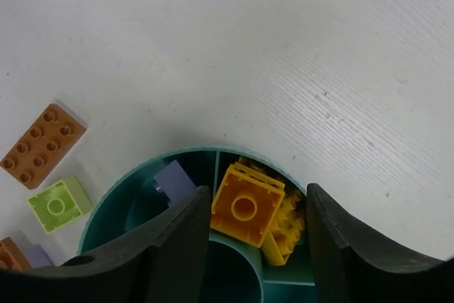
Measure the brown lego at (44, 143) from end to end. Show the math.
Actual size ≈ 6.4 cm
Opposite edges: (15, 178), (69, 115)
Size in the image = √((69 − 15)² + (178 − 115)²) = 83 px
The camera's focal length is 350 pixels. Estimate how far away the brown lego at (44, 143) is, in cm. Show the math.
Depth = focal length × actual size / size in the image = 350 × 6.4 / 83 = 27.0 cm
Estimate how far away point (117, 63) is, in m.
0.28
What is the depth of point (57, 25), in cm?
27.9
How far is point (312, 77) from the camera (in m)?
0.29
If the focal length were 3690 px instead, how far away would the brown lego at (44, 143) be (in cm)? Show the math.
Depth = focal length × actual size / size in the image = 3690 × 6.4 / 83 = 284.5 cm
